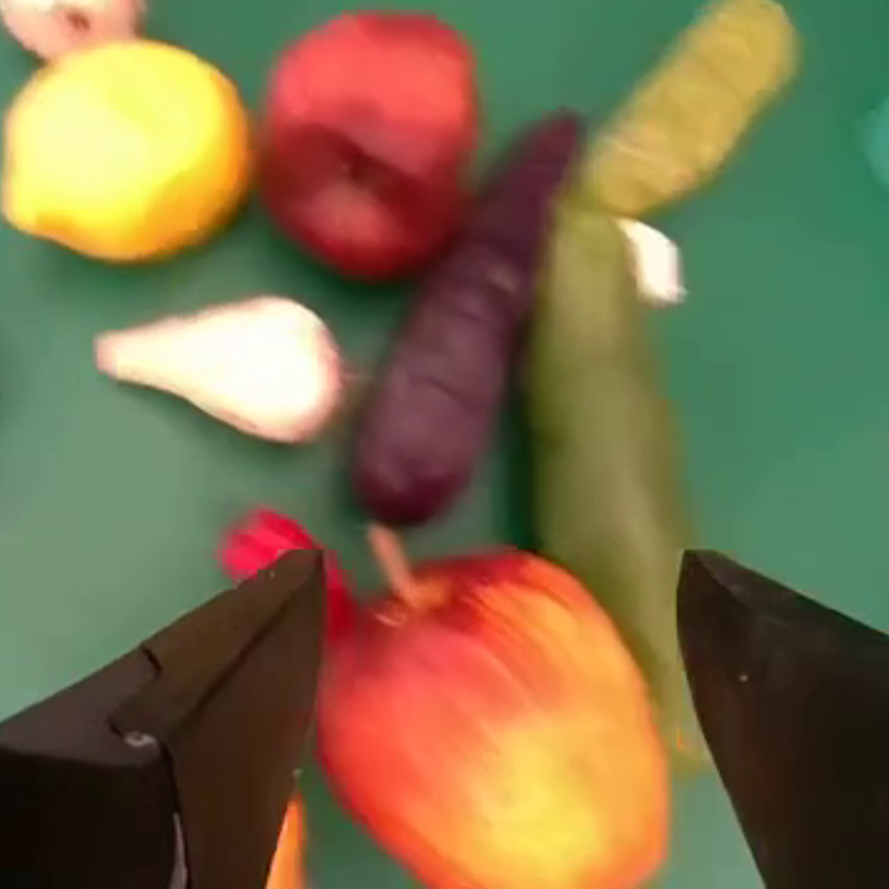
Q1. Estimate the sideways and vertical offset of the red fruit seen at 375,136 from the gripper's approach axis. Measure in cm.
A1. To center the red fruit seen at 375,136 on the tool axis, the gripper moves 1.8 cm left and 6.0 cm up.

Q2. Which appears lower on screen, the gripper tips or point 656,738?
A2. In the photo, point 656,738 appears lower than the gripper tips.

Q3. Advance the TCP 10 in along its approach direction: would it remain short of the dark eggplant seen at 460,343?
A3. No.

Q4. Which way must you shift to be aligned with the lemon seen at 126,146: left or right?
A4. Easy: left.

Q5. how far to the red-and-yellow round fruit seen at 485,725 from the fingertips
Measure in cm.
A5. Looks like 7.2 cm.

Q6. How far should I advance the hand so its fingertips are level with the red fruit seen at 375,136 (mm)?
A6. Roughly 136 mm ahead of the tips.

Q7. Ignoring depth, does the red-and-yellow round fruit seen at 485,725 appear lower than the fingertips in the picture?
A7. Yes.

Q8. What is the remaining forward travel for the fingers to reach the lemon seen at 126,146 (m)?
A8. Around 0.130 m forward.

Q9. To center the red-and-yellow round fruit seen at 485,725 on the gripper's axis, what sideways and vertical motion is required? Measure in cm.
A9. It's 0.7 cm right and 5.8 cm down in the gripper's frame.

